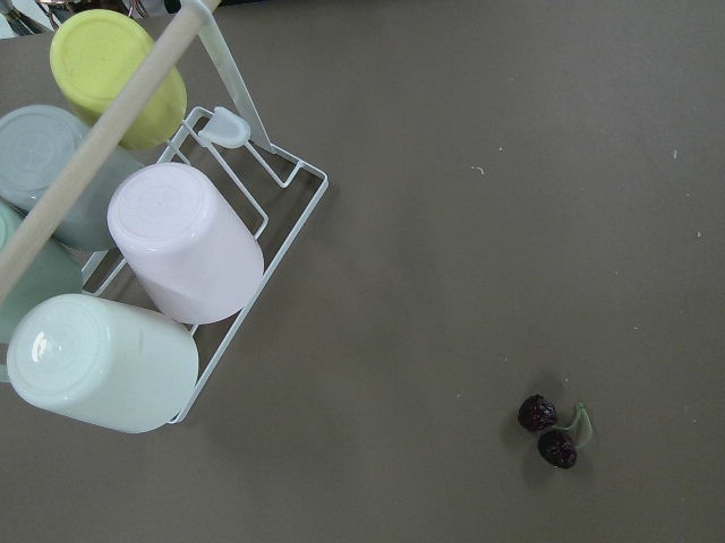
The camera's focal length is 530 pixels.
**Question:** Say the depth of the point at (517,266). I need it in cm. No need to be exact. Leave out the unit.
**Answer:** 42

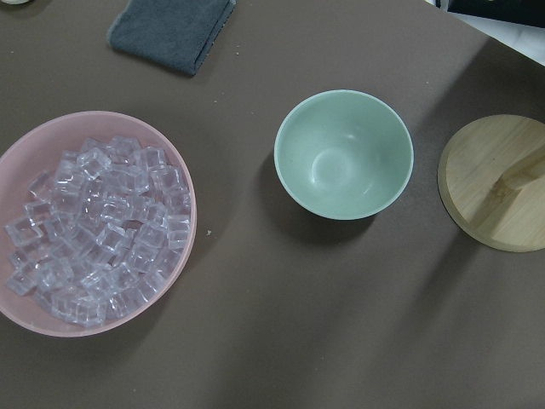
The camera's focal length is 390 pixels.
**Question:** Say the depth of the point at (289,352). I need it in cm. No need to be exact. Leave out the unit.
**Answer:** 39

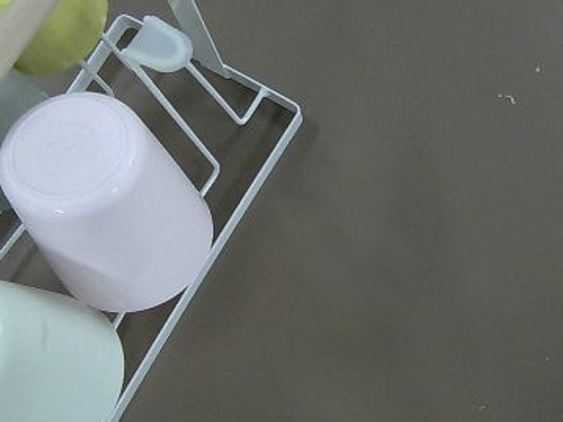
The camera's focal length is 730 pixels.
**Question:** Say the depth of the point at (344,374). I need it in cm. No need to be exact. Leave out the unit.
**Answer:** 40

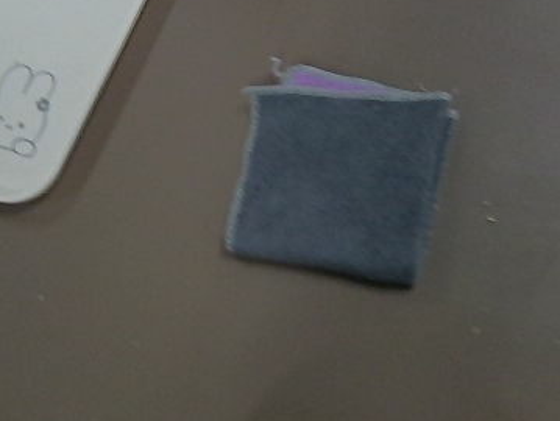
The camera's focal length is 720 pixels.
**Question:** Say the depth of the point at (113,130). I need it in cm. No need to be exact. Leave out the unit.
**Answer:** 50

